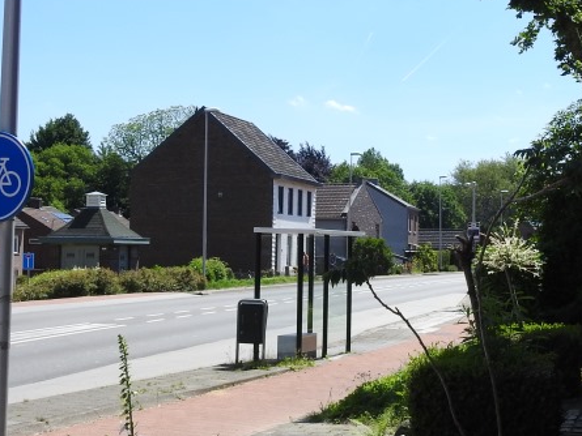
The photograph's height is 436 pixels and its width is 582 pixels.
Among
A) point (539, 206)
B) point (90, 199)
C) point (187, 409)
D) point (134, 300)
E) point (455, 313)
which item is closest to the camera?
point (187, 409)

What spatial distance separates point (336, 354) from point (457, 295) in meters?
26.1

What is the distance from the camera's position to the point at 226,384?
15.7 m

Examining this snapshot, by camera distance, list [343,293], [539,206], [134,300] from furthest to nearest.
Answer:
[134,300] → [343,293] → [539,206]

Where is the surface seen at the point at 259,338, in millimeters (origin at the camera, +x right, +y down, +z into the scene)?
(-492, 1948, 18210)

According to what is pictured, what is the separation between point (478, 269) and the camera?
19.4 ft

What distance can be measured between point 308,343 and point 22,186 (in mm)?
12880

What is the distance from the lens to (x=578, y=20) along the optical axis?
25047 mm

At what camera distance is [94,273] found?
147ft

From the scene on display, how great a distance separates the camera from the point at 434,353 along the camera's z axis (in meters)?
8.23

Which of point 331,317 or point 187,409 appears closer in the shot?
point 187,409

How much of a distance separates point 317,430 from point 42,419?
131 inches

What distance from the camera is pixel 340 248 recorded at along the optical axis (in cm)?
2160

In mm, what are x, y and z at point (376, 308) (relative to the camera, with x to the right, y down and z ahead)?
(2744, 2927, 36000)

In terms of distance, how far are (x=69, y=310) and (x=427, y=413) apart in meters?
26.9

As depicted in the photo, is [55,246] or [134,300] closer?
[134,300]

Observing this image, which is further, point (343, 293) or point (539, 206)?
point (343, 293)

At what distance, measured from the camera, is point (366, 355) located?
20.6 m

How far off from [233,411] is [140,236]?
51.7m

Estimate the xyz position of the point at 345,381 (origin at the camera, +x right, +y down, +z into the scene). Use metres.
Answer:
(0.79, 2.35, 16.06)

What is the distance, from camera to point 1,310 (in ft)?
23.3

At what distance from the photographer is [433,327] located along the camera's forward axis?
27578 mm

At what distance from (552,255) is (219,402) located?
6.78 meters
